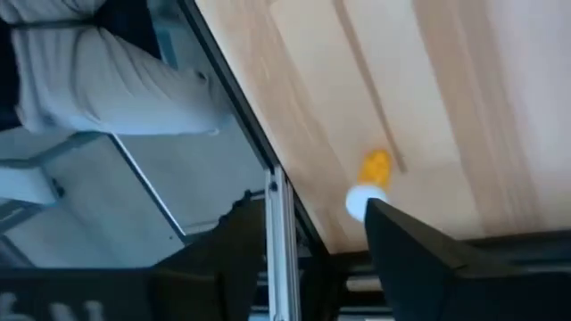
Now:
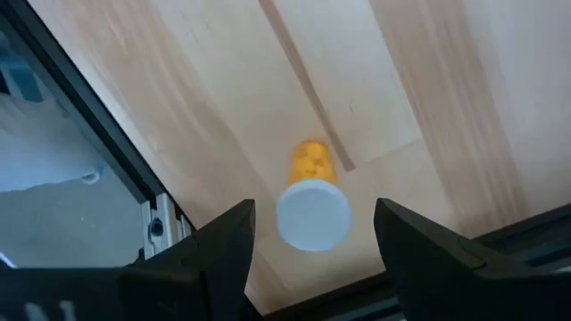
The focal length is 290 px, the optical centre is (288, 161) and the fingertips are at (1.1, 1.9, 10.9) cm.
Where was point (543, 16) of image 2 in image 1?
out of view
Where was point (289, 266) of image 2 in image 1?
[352, 226]
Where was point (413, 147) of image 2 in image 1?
[452, 166]
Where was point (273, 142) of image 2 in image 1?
[354, 146]
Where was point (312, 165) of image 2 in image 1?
[376, 167]
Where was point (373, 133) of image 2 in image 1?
[423, 151]
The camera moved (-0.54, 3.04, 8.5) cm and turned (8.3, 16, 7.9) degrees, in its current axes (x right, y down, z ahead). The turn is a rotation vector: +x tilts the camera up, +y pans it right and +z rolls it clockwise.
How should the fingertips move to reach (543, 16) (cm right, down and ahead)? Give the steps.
Match in image 1: out of view, so can't triangulate
Depth by eye ~ 12.4 cm
Right of the camera = (x - centre x) * depth / focal length = (543 - 288) * 12.4 / 290 = 10.9 cm
Down from the camera = (y - centre y) * depth / focal length = (16 - 161) * 12.4 / 290 = -6.2 cm
Offset = (right, down, depth) - fingertips = (10.9, -6.2, 12.4) - (1.1, 1.9, 10.9) = (9.8, -8.1, 1.5) cm
Is that point where the fingertips would close? no
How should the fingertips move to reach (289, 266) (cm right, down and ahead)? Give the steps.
Match in image 1: (352, 226)
Lens distortion: small
Corrected for the turn = (352, 226) rotated by (-8.3, -16, -7.9) degrees = (282, 266)
Disparity in x = 282 - 289 = -7 px, too small to triangulate
Depth by eye ~ 18.1 cm
Right of the camera = (x - centre x) * depth / focal length = (289 - 288) * 18.1 / 290 = 0.1 cm
Down from the camera = (y - centre y) * depth / focal length = (266 - 161) * 18.1 / 290 = 6.6 cm
Offset = (right, down, depth) - fingertips = (0.1, 6.6, 18.1) - (1.1, 1.9, 10.9) = (-1.0, 4.7, 7.2) cm
Is that point where the fingertips would close? no
